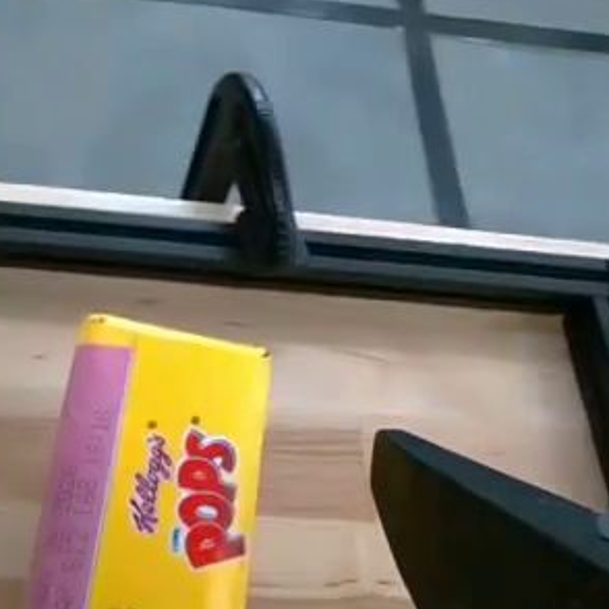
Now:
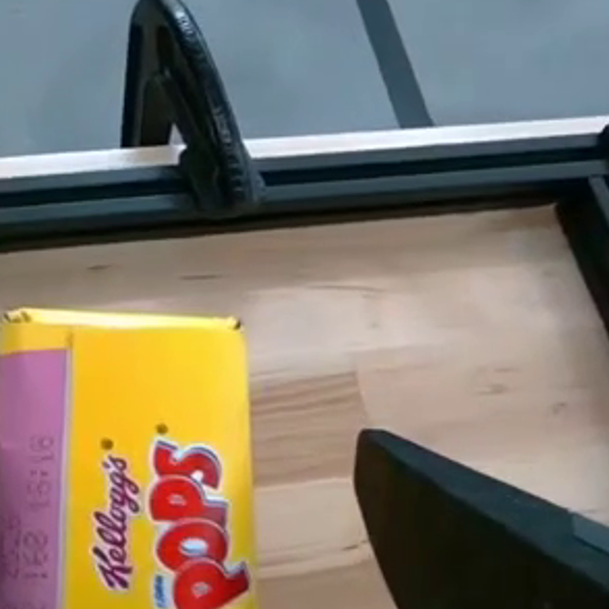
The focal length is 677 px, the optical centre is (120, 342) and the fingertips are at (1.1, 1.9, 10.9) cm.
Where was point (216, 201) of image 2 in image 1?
[261, 260]
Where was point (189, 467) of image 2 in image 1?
[212, 453]
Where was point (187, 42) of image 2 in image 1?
[260, 120]
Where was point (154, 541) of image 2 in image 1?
[177, 502]
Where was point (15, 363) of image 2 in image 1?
[89, 353]
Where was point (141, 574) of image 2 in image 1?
[164, 525]
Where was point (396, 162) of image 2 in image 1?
[424, 253]
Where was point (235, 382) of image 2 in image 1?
[257, 398]
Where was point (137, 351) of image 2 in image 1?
[186, 358]
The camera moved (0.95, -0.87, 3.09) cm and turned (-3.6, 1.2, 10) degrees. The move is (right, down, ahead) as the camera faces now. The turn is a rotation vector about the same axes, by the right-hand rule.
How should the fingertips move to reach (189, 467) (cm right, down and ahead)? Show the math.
Match in image 1: (212, 453)
Lens distortion: small
Corrected for the turn = (212, 453) rotated by (3.6, -1.2, -10) degrees = (211, 393)
Parallax in y = 393 − 467 = -74 px
Pixels from centre = 393 − 342 = 51 px
Depth = (focal length × move down − pixels from centre × move ahead) / parallax = (677 × (-0.87) − 51 × 3.09) / (-74) = (-588.99 − 157.59) / (-74) = -746.58 / (-74) = 10.1 cm
Right of the camera = (x − centre x) × depth / focal length = (189 − 120) × 10.1 / 677 = 1.0 cm
Down from the camera = (y − centre y) × depth / focal length = (467 − 342) × 10.1 / 677 = 1.9 cm
Offset = (right, down, depth) − fingertips = (1.0, 1.9, 10.1) − (1.1, 1.9, 10.9) = (-0.1, 0.0, -0.8) cm
If I closed now, would that point be between the fingertips? yes
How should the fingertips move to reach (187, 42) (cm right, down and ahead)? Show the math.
Match in image 1: (260, 120)
Lens distortion: small
Corrected for the turn = (260, 120) rotated by (3.6, -1.2, -10) degrees = (203, 53)
Parallax in x = 203 − 187 = 16 px
Pixels from centre = 203 − 120 = 83 px
Depth = (focal length × move right − pixels from centre × move ahead) / parallax = (677 × 0.95 − 83 × 3.09) / 16 = (643.15 − 256.47) / 16 = 386.68 / 16 = 24.2 cm
Right of the camera = (x − centre x) × depth / focal length = (187 − 120) × 24.2 / 677 = 2.4 cm
Down from the camera = (y − centre y) × depth / focal length = (42 − 342) × 24.2 / 677 = -10.7 cm
Offset = (right, down, depth) − fingertips = (2.4, -10.7, 24.2) − (1.1, 1.9, 10.9) = (1.3, -12.6, 13.3) cm
If I closed now, would that point be between the fingertips? no
